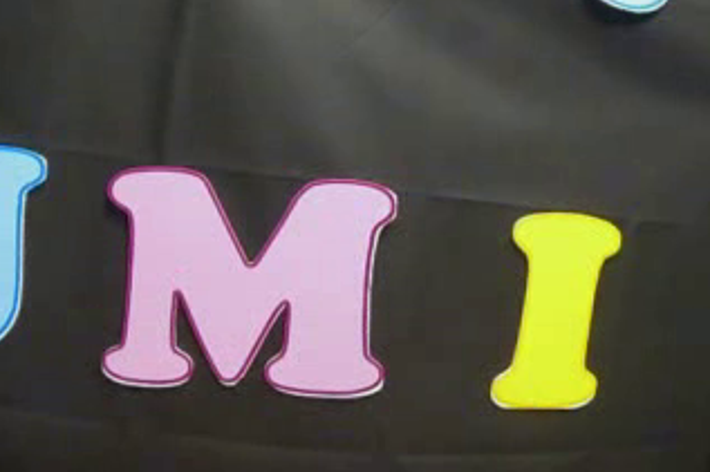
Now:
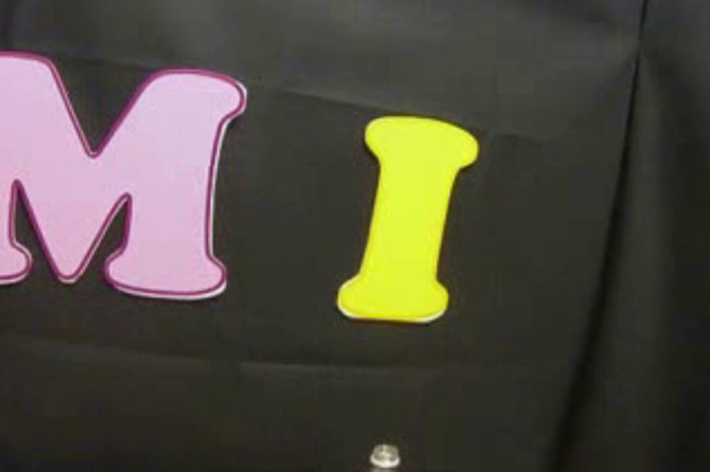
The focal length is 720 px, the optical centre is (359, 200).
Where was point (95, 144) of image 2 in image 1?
[252, 254]
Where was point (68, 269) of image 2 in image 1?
[229, 372]
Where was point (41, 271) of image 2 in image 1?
[203, 375]
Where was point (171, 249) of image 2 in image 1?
[330, 352]
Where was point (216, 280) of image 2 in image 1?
[373, 379]
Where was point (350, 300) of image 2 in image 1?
[503, 392]
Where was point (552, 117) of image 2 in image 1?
[689, 200]
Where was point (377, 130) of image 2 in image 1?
[524, 228]
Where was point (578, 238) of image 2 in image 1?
out of view
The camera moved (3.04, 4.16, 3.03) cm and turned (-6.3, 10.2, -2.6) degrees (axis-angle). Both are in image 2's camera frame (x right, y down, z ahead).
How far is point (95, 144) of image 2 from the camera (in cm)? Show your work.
Same point in image 1: (252, 254)
Lens distortion: too large to triangulate
Depth ≈ 80.8 cm
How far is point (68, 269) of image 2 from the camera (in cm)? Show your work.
Same point in image 1: (229, 372)
Lens distortion: too large to triangulate
Depth ≈ 80.8 cm
